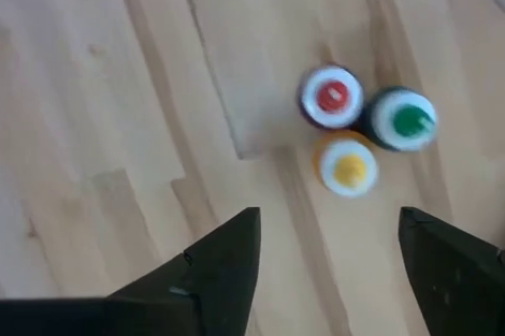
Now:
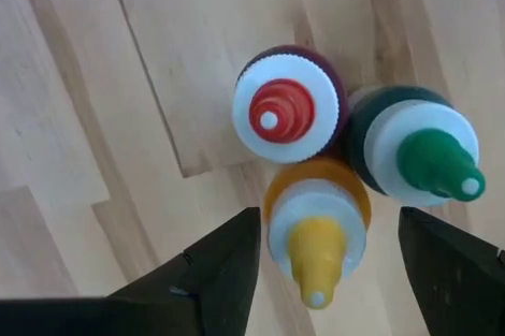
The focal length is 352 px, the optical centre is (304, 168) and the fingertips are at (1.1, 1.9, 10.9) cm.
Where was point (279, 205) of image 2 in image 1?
[321, 162]
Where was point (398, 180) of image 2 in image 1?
[395, 136]
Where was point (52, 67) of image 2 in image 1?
[149, 82]
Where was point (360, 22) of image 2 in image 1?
[363, 48]
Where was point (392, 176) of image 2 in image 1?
[392, 131]
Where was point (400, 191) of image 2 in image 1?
[396, 139]
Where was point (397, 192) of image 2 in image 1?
[395, 143]
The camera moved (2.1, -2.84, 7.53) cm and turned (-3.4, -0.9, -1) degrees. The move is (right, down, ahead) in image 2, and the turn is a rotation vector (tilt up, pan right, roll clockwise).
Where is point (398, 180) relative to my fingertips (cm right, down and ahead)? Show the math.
Match in image 1: (395, 136)
Lens distortion: small
Corrected for the turn = (395, 136) rotated by (3.4, 0.9, 1) degrees = (402, 116)
Parallax in y = 116 − 180 = -64 px
Pixels from centre = 116 − 168 = -52 px
Depth = (focal length × move down − pixels from centre × move ahead) ÷ parallax = (352 × (-2.84) − (-52) × 7.53) ÷ (-64) = (-999.68 − (-391.56)) ÷ (-64) = -608.12 ÷ (-64) = 9.5 cm
Right of the camera = (x − centre x) × depth ÷ focal length = (398 − 304) × 9.5 ÷ 352 = 2.5 cm
Down from the camera = (y − centre y) × depth ÷ focal length = (180 − 168) × 9.5 ÷ 352 = 0.3 cm
Offset = (right, down, depth) − fingertips = (2.5, 0.3, 9.5) − (1.1, 1.9, 10.9) = (1.4, -1.6, -1.4) cm
If I closed now, would that point be between the fingertips? no
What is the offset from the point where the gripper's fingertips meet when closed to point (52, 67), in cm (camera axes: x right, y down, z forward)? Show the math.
Match in image 1: (149, 82)
Lens distortion: small
Corrected for the turn = (149, 82) rotated by (3.4, 0.9, 1) degrees = (155, 57)
Parallax in x = 155 − 52 = 103 px
Pixels from centre = 155 − 304 = -149 px
Depth = (focal length × move right − pixels from centre × move ahead) ÷ parallax = (352 × 2.1 − (-149) × 7.53) ÷ 103 = (739.2 − (-1121.97)) ÷ 103 = 1861.17 ÷ 103 = 18.1 cm
Right of the camera ≈ -13.2 cm
Down from the camera ≈ -5.3 cm
Offset = (right, down, depth) − fingertips = (-13.2, -5.3, 18.1) − (1.1, 1.9, 10.9) = (-14.3, -7.2, 7.2) cm
If I closed now, would that point be between the fingertips? no
